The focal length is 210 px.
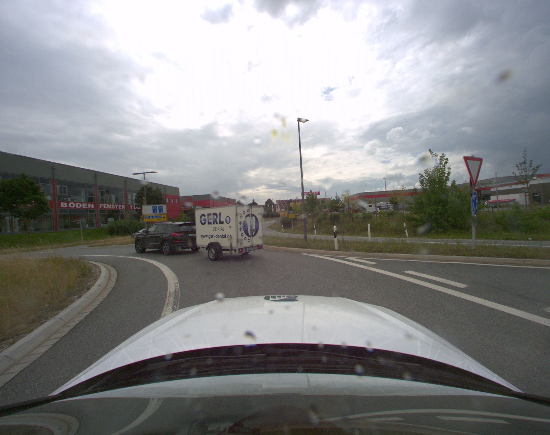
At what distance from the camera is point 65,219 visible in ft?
120

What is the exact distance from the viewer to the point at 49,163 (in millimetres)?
33132

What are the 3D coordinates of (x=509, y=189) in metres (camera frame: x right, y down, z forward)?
(53.50, -6.22, 46.95)

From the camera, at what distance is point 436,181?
18.3 m

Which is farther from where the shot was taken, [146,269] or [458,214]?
[458,214]

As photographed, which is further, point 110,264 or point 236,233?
point 110,264

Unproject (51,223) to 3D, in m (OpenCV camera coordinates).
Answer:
(-35.72, 0.97, 34.24)

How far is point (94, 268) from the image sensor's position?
7.43 m

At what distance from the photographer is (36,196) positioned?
2532 centimetres

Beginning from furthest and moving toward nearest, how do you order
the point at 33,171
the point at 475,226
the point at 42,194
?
the point at 33,171
the point at 42,194
the point at 475,226

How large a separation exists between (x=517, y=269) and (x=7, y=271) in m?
13.5

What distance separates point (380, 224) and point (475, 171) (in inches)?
581

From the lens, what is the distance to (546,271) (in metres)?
4.75

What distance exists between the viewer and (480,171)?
6.69m

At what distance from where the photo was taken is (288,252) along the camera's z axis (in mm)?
9129

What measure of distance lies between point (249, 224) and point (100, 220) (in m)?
51.6

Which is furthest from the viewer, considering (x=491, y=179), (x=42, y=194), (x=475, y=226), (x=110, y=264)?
(x=491, y=179)

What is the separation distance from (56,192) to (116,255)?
115 ft

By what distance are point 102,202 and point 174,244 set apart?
4796 centimetres

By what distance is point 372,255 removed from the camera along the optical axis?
7439mm

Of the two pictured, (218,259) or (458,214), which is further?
(458,214)

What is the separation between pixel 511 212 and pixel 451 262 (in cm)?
1288

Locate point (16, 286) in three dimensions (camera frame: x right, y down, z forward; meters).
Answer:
(-6.47, 1.70, 5.39)
